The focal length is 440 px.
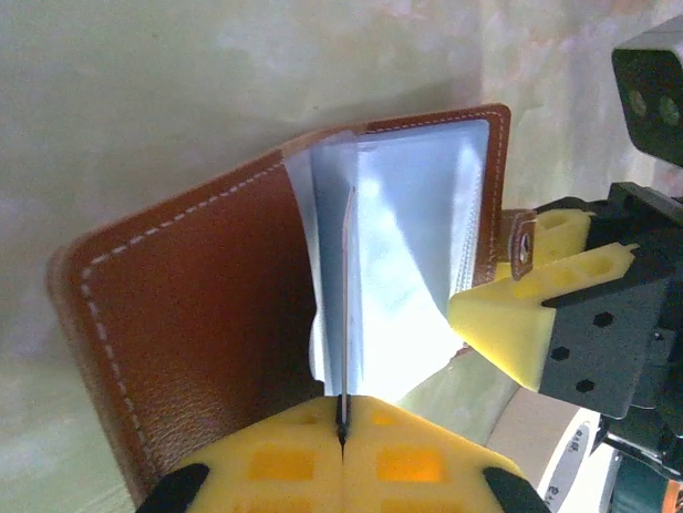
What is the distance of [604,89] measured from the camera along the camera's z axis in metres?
0.259

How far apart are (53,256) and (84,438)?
1.72 inches

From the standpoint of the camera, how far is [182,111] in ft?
0.305

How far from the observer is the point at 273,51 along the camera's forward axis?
0.342ft

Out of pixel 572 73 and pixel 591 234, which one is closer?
pixel 591 234

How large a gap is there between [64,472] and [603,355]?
154 millimetres

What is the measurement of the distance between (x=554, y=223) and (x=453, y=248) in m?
0.059

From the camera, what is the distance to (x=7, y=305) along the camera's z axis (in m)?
0.080

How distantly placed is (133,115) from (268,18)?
4.0 cm

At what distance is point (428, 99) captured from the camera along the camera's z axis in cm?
14.9

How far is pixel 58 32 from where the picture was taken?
0.246 feet

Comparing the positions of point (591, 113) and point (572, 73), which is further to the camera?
point (591, 113)

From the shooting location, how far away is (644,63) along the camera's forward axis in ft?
0.475

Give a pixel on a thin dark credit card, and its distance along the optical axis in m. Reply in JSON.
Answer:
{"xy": [345, 303], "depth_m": 0.114}

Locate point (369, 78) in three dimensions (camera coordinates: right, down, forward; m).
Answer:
(0.008, -0.052, 0.127)

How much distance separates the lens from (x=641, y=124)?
164 millimetres

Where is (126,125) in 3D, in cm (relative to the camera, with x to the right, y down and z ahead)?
(-4.3, -2.6, 8.6)

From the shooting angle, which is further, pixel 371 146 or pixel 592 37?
pixel 592 37
